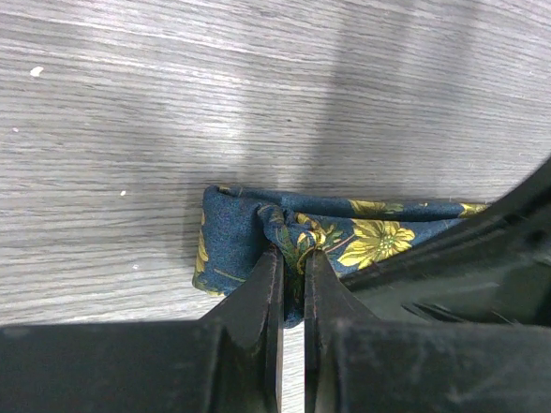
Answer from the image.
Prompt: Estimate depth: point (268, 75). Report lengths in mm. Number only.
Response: 155

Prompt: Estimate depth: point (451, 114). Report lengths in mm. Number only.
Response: 205

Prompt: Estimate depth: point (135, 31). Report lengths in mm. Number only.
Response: 131

